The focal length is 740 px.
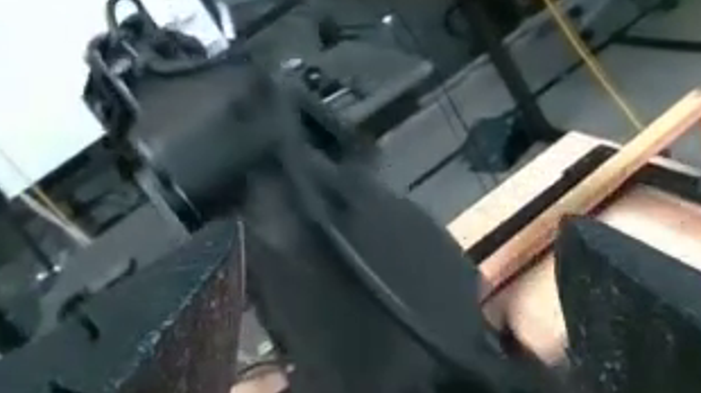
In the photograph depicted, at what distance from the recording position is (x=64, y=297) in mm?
1339

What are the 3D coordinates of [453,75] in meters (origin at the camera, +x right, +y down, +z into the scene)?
(0.562, -0.665, 3.977)

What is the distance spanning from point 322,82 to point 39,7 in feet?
7.642

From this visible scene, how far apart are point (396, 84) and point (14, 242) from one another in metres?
3.023

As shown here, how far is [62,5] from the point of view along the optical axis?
120.02 inches

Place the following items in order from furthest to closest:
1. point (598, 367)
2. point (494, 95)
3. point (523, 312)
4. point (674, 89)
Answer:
point (494, 95), point (674, 89), point (523, 312), point (598, 367)

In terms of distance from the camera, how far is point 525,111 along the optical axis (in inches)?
108.81

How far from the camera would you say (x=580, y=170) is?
0.833m

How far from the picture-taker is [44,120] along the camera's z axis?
3.177 metres

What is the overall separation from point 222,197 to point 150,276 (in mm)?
211

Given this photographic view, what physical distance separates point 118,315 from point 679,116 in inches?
20.72

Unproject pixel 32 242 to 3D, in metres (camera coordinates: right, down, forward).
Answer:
(-1.543, 0.222, 3.552)

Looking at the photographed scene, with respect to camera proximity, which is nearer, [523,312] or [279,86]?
[279,86]

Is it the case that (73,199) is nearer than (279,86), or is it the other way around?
(279,86)

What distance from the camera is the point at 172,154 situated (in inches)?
11.48

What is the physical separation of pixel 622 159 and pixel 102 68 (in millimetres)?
357

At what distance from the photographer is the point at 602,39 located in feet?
11.035

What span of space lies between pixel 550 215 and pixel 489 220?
362 millimetres

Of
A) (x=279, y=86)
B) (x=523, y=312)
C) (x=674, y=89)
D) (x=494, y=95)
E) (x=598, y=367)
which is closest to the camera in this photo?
(x=598, y=367)

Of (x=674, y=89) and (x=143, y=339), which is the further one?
(x=674, y=89)

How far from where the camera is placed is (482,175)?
2.890 metres

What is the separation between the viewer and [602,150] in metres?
0.842

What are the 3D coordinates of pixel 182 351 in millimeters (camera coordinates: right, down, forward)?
(-17, 15, 75)
